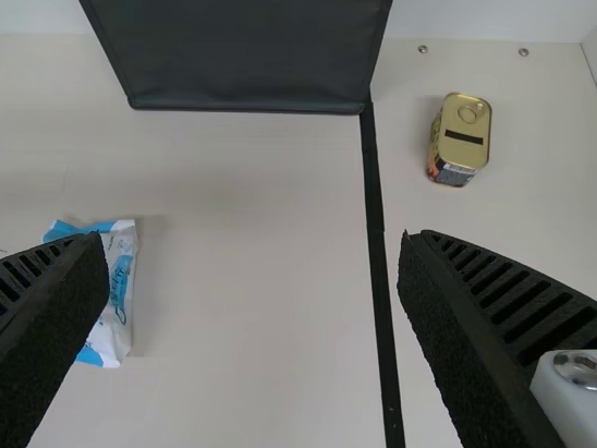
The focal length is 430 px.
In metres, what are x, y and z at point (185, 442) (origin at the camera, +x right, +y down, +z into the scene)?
(-0.102, 0.196, 0.383)

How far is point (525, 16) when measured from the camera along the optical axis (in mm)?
573

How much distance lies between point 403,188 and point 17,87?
1.654ft

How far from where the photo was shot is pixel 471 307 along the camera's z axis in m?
0.08

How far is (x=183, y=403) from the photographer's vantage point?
15.59 inches

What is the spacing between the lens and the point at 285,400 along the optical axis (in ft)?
1.32

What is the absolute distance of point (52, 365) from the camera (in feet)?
0.28

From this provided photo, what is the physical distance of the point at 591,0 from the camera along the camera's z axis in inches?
21.72

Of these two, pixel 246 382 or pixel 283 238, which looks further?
pixel 283 238

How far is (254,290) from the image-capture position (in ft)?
1.45

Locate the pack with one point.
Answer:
(114, 293)

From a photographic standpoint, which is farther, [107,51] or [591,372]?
[107,51]

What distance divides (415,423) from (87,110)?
1.677ft

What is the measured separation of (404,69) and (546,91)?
0.624ft

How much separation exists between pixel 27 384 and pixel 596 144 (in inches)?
25.27

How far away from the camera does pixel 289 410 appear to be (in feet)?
1.31

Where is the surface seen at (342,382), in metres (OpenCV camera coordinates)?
(0.042, 0.151, 0.412)

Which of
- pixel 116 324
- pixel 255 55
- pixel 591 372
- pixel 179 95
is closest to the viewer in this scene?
pixel 591 372
